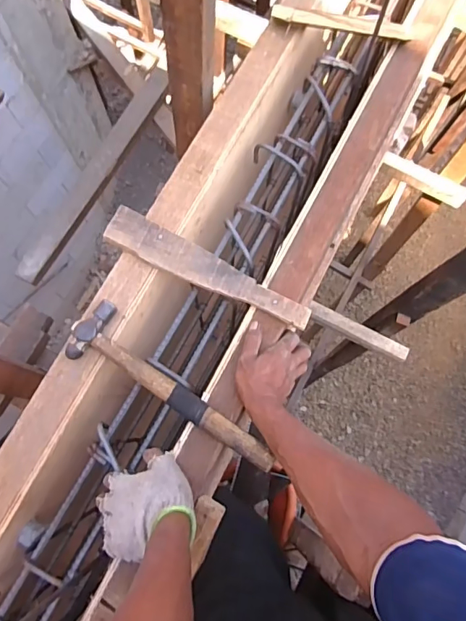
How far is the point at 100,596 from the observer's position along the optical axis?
57.2 centimetres

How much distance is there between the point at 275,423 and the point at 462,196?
115.6cm

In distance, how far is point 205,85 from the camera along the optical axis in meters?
0.756

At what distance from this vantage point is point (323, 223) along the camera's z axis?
27.55 inches

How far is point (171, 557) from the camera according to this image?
481mm

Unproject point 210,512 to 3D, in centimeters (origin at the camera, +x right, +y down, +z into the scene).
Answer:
(-3.0, 26.6, 60.0)

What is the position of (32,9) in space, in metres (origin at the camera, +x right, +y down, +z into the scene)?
(-0.965, -1.444, 2.159)

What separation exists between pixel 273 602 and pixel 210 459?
0.209 m

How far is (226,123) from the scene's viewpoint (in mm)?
763

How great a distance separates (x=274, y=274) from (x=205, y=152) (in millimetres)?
241

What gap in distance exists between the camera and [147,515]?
55.2cm

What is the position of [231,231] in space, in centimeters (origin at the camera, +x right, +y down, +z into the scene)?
(-0.3, -13.0, 74.4)

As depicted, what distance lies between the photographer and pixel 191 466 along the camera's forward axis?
0.610 metres

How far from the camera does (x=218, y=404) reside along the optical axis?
634mm

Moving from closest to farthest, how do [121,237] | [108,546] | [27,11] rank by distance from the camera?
1. [108,546]
2. [121,237]
3. [27,11]

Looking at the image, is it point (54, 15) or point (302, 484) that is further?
point (54, 15)

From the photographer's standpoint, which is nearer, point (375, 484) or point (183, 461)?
point (375, 484)

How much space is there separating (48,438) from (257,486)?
0.532 metres

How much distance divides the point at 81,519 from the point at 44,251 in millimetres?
1605

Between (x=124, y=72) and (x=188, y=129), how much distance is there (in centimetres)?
187.1

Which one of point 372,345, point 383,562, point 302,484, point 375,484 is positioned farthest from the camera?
point 372,345

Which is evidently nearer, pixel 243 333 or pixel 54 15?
pixel 243 333

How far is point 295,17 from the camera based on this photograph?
0.765m
